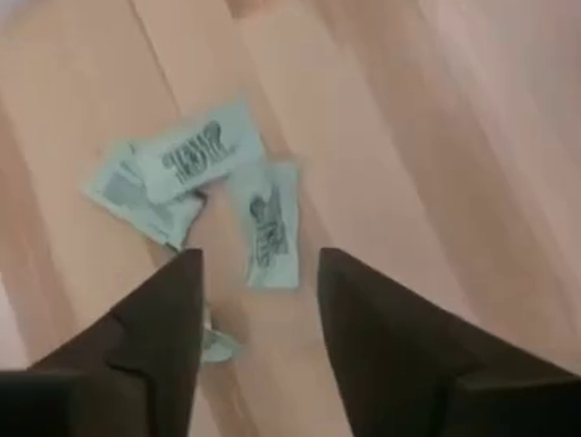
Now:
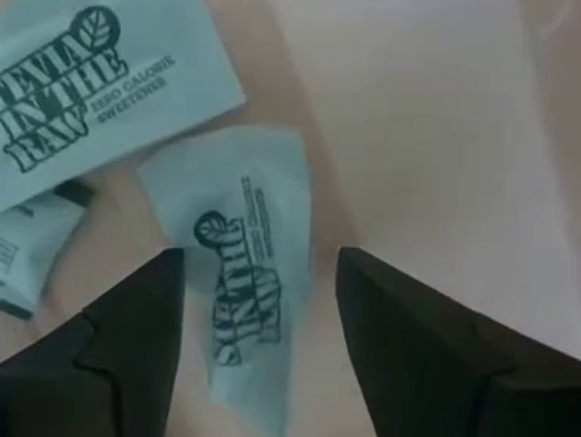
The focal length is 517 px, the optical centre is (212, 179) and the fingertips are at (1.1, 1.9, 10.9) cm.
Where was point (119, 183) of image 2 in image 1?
[217, 193]
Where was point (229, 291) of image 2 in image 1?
[263, 233]
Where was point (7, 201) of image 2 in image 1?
[174, 195]
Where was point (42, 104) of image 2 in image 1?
[190, 158]
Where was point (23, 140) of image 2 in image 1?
[182, 171]
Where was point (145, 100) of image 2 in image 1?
[228, 157]
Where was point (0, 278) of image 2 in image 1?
[167, 233]
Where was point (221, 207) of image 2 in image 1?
[262, 195]
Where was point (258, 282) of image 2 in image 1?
[275, 228]
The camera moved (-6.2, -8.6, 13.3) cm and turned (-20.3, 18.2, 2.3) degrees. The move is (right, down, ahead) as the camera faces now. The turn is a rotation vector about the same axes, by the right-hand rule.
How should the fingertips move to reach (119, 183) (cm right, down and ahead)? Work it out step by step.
Same point in image 1: (217, 193)
Lens distortion: small
With the camera's turn undone = (217, 193) rotated by (20.3, -18.2, -2.3) degrees = (38, 1)
Shift in y = 1 - 183 = -182 px
Pixels from centre = 1 - 179 = -178 px
Depth = (focal length * move down - pixels from centre * move ahead) / shift = (517 * (-8.6) - (-178) * 13.3) / (-182) = (-4446.2 - (-2367.4)) / (-182) = -2078.8 / (-182) = 11.4 cm
Right of the camera = (x - centre x) * depth / focal length = (119 - 212) * 11.4 / 517 = -2.1 cm
Down from the camera = (y - centre y) * depth / focal length = (183 - 179) * 11.4 / 517 = 0.1 cm
Offset = (right, down, depth) - fingertips = (-2.1, 0.1, 11.4) - (1.1, 1.9, 10.9) = (-3.2, -1.8, 0.5) cm
Is that point where the fingertips would close? maybe
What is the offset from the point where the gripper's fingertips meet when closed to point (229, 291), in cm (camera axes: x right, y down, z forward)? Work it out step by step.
Same point in image 1: (263, 233)
Lens distortion: small
With the camera's turn undone = (263, 233) rotated by (20.3, -18.2, -2.3) degrees = (92, 46)
Shift in y = 46 - 291 = -245 px
Pixels from centre = 46 - 179 = -133 px
Depth = (focal length * move down - pixels from centre * move ahead) / shift = (517 * (-8.6) - (-133) * 13.3) / (-245) = (-4446.2 - (-1768.9)) / (-245) = -2677.3 / (-245) = 10.9 cm
Right of the camera = (x - centre x) * depth / focal length = (229 - 212) * 10.9 / 517 = 0.4 cm
Down from the camera = (y - centre y) * depth / focal length = (291 - 179) * 10.9 / 517 = 2.4 cm
Offset = (right, down, depth) - fingertips = (0.4, 2.4, 10.9) - (1.1, 1.9, 10.9) = (-0.7, 0.5, 0.0) cm
Is that point where the fingertips would close? yes
